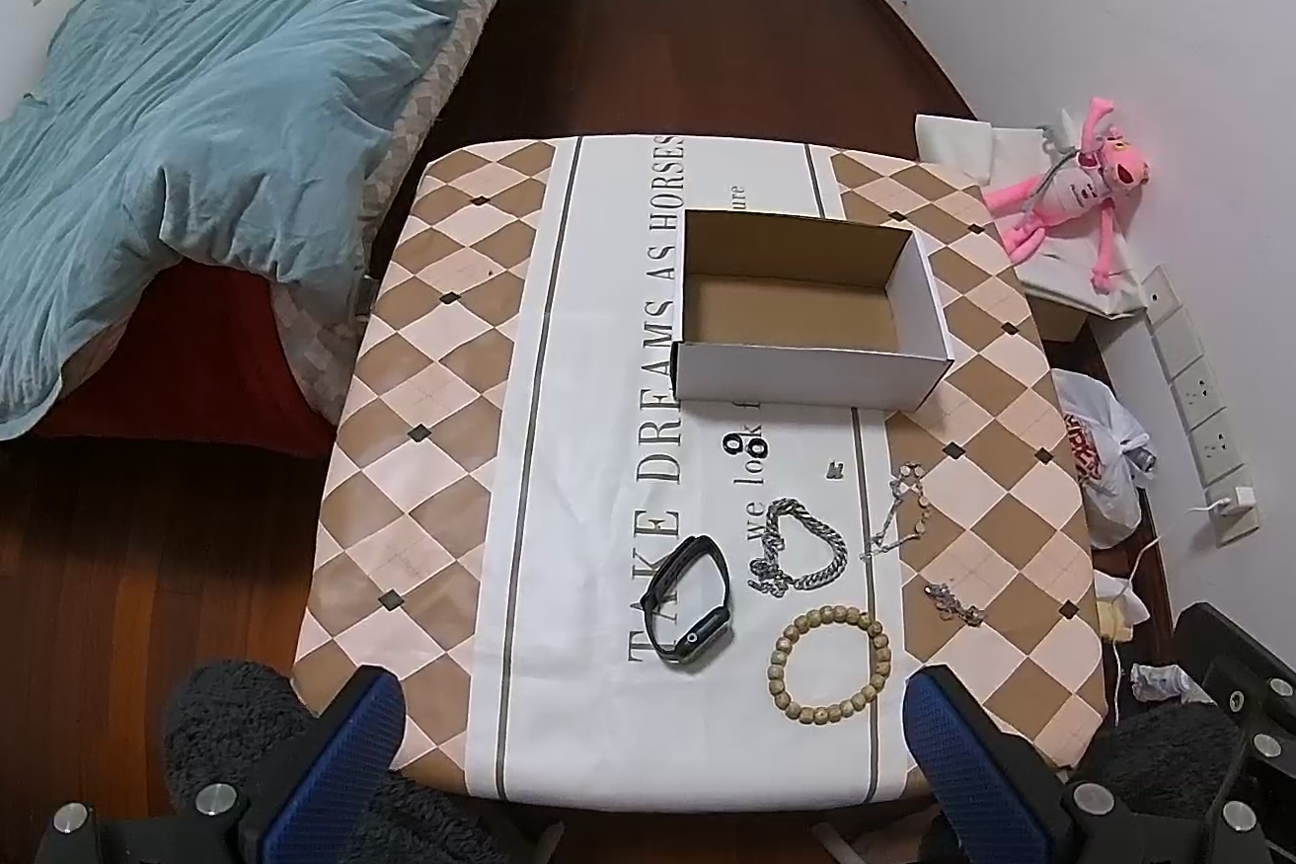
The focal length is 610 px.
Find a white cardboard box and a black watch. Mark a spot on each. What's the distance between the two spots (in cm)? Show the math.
White cardboard box: at (797, 310), depth: about 44.7 cm
Black watch: at (698, 546), depth: about 37.3 cm
Difference across the image: about 19.4 cm
Depth difference = 44.7 - 37.3 = 7.4 cm
Distance = sqrt(difference across the image^2 + depth difference^2) = sqrt(19.4^2 + 7.4^2) = 20.8 cm
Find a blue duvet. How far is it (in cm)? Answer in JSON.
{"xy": [215, 105], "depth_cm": 35.9}
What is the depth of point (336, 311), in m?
0.495
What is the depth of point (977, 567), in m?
0.373
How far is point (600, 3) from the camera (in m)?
1.470
